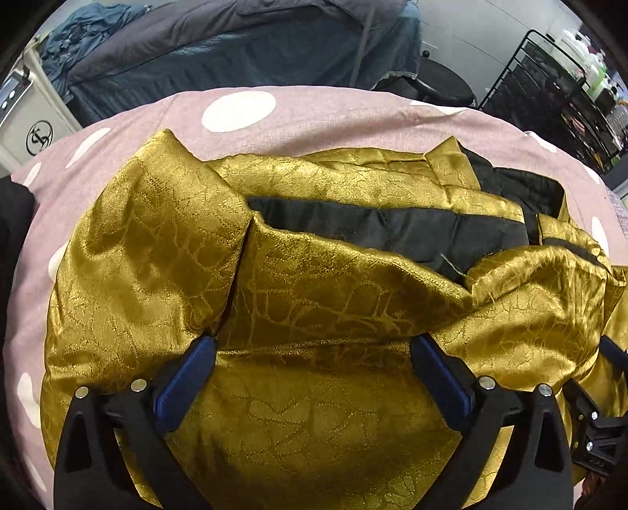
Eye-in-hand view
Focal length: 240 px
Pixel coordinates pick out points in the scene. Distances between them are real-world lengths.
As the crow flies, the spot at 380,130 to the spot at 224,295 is 7 inches.
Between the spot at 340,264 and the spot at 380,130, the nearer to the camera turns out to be the spot at 340,264.
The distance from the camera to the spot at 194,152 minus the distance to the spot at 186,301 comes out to 3 inches.
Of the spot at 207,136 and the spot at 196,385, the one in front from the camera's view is the spot at 196,385.
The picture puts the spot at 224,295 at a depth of 4 inches.
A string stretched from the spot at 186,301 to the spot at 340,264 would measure 3 inches.
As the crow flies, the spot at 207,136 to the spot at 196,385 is 8 inches.
